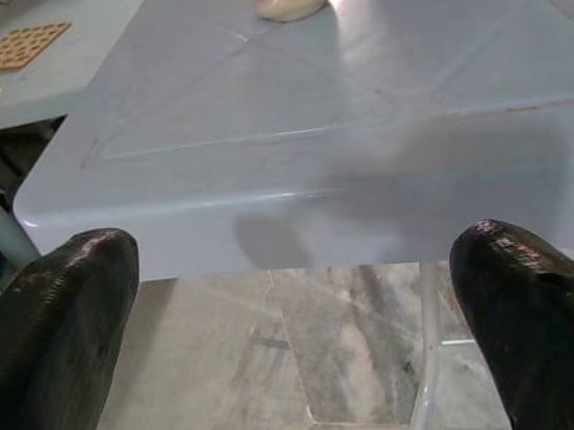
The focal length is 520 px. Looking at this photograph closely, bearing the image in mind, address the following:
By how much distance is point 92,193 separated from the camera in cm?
20.3

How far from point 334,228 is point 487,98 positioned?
7.5 centimetres

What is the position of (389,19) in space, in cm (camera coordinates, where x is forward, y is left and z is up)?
(25.9, -5.0, 9.6)

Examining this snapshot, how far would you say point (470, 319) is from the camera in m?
0.096

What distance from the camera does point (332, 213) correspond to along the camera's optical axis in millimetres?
181

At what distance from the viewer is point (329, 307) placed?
3.214ft

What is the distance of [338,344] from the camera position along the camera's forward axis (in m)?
0.923

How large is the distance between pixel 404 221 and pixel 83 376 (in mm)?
130

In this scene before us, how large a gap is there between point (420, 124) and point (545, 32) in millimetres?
78

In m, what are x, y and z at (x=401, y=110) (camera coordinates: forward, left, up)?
(0.200, -0.044, 0.039)

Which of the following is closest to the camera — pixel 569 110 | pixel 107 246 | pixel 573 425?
pixel 573 425

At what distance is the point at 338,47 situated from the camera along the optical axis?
248 mm

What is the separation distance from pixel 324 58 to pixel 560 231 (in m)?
0.127

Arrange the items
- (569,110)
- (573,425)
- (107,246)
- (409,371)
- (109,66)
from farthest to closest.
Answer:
(409,371), (109,66), (569,110), (107,246), (573,425)

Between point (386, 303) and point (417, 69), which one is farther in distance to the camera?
point (386, 303)

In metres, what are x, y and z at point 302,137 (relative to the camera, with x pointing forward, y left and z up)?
(0.200, -0.006, 0.030)

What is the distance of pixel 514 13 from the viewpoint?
23.6 centimetres

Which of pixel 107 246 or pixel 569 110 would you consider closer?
pixel 107 246

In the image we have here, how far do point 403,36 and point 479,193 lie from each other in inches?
4.16

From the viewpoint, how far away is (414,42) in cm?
23.6

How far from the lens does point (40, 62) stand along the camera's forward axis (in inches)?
39.27

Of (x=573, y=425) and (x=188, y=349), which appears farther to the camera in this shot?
(x=188, y=349)

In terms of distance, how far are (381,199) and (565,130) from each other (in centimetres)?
6.4
